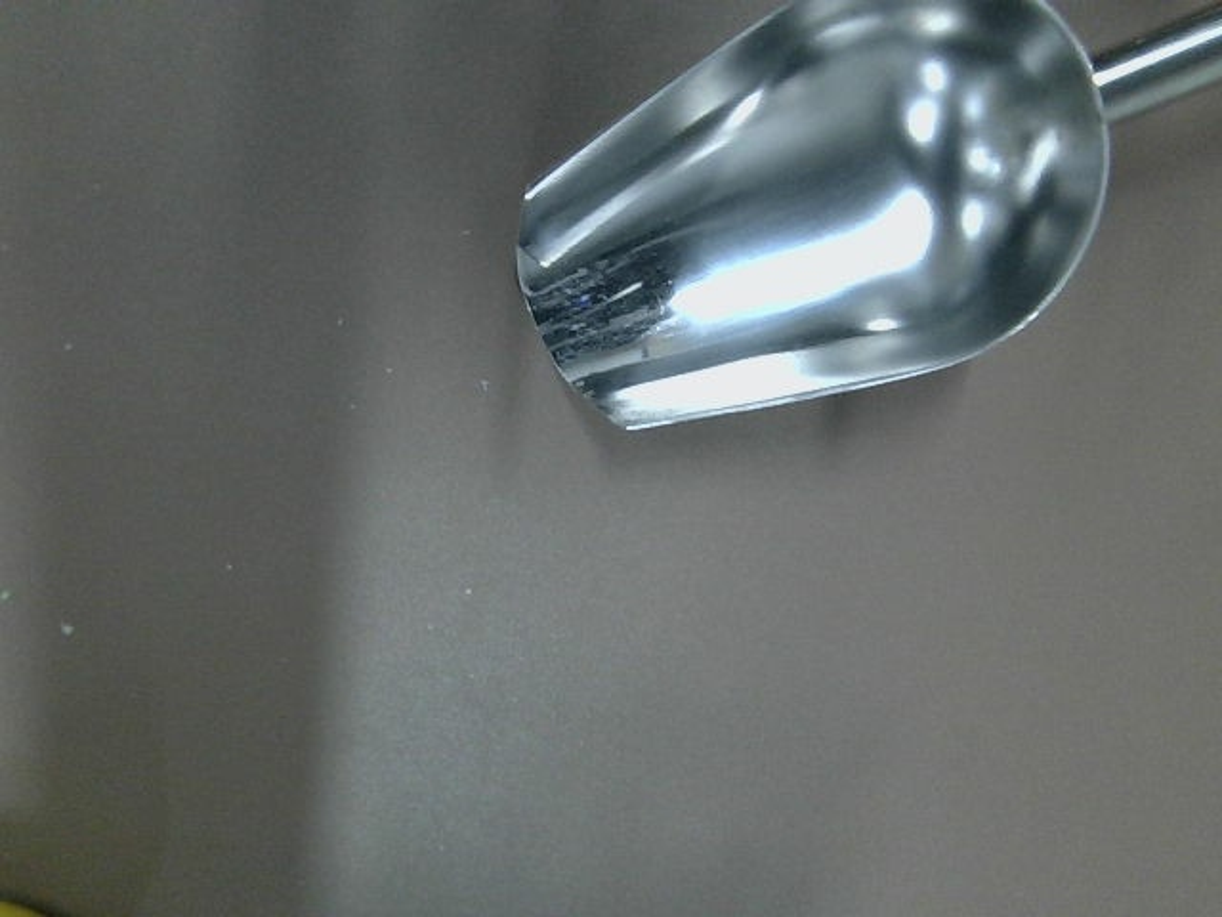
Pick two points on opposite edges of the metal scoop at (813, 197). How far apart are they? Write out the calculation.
Real size ≈ 14.8 cm
Opposite edges: (519, 257), (1107, 139)
Apparent size = sqrt((1107 - 519)^2 + (257 - 139)^2) = 600 px
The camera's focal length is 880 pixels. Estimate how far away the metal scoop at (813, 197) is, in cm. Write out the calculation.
Distance = focal length * real size / apparent size = 880 * 14.8 / 600 = 21.7 cm
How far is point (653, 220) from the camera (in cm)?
23.0
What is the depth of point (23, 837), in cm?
27.2
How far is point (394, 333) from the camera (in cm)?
25.0
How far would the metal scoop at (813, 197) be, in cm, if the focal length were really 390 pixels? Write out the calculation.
Distance = focal length * real size / apparent size = 390 * 14.8 / 600 = 9.6 cm
